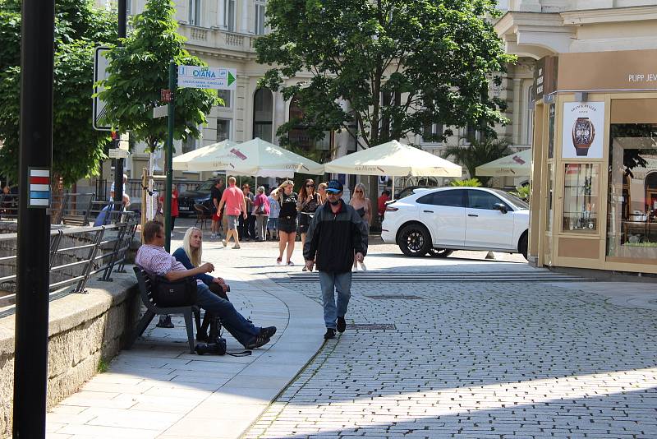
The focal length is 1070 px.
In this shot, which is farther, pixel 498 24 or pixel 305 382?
pixel 498 24

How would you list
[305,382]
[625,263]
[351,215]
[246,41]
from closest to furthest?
[305,382] → [351,215] → [625,263] → [246,41]

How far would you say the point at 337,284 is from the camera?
11.4 meters

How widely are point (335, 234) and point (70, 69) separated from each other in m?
10.2

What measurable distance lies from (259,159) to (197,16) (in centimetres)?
2089

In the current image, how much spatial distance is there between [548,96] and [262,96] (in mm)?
33827

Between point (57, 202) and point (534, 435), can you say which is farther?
point (57, 202)

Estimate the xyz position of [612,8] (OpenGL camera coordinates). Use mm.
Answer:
(5507, 4089, -20812)

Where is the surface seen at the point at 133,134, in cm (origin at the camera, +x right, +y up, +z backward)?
(-302, 131, -1658)

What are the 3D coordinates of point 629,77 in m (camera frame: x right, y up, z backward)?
(5.17, 2.43, -18.42)

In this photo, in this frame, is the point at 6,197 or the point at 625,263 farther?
the point at 6,197

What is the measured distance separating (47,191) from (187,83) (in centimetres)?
820

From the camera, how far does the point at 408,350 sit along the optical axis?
1029 cm

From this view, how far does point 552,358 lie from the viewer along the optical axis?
9.79 meters

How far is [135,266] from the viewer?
9750 mm

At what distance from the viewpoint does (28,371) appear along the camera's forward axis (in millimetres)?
5180

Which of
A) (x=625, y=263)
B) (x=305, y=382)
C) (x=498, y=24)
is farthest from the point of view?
(x=498, y=24)

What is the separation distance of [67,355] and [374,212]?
2741 centimetres

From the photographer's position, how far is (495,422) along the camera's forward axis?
23.2 ft

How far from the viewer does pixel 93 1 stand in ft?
73.7

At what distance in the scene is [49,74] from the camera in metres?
5.07

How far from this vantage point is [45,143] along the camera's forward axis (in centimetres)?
506

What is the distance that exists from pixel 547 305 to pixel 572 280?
4.23 m
